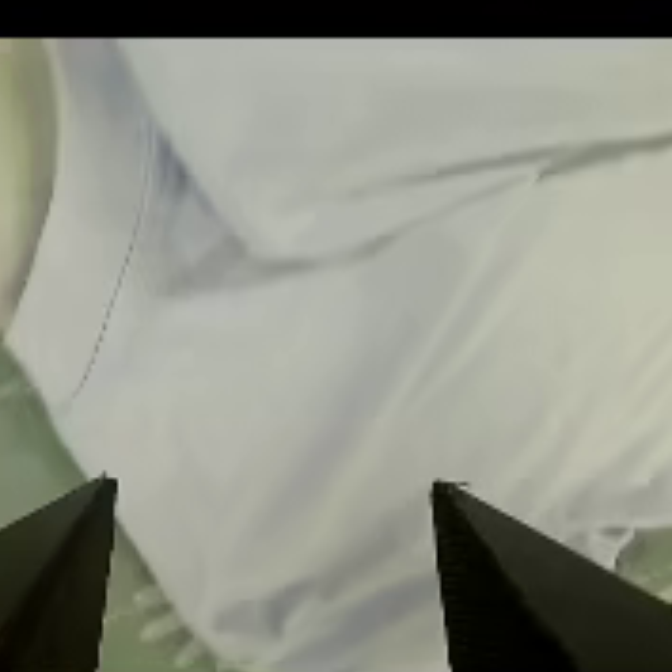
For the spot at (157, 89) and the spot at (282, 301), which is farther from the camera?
the spot at (282, 301)

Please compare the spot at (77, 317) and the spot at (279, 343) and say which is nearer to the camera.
the spot at (77, 317)

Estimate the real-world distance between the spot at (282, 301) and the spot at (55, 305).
7.2 centimeters

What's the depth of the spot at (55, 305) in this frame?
24.9 centimeters

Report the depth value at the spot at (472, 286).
32.7 centimeters

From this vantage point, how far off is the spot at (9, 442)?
26.3 centimeters

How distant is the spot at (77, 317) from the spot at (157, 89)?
6.7 centimeters

